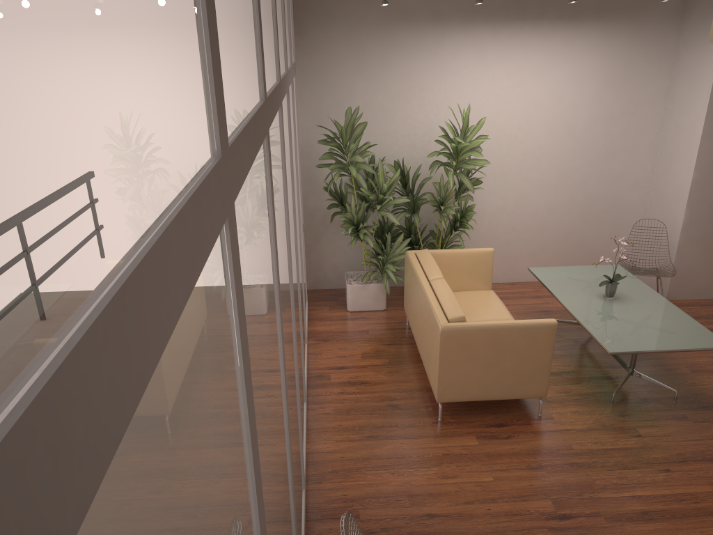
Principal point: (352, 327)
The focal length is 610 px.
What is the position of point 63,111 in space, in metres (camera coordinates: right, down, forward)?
(-0.18, -0.14, 0.39)

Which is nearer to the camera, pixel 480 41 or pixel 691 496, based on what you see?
pixel 691 496

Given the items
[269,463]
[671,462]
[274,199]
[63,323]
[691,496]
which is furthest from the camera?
[671,462]

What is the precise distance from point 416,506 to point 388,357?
1.99 m

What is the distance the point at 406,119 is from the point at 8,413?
21.8ft

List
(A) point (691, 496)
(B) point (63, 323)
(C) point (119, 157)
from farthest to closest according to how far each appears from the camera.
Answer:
(A) point (691, 496)
(C) point (119, 157)
(B) point (63, 323)

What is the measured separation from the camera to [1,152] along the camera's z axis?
0.31 m

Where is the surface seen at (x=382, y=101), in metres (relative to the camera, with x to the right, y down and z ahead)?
(0.32, -2.36, 6.41)

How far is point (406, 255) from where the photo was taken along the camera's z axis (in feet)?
19.5

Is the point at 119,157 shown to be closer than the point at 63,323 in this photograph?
No

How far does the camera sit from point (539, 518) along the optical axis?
3.75 metres

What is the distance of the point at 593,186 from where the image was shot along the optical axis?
6.93 m

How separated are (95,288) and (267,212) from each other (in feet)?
4.97

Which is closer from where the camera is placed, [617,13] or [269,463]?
[269,463]

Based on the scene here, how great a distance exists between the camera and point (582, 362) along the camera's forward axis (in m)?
5.53

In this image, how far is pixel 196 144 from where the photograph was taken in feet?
2.70

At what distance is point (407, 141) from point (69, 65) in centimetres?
651

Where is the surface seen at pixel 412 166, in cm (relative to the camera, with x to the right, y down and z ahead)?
(66, -176, 671)

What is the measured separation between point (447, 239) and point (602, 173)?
1979mm

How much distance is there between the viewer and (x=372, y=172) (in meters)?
5.91

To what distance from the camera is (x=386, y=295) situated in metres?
6.61

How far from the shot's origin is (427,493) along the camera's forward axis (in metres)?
3.97

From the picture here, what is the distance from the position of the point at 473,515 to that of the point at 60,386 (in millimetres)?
3718
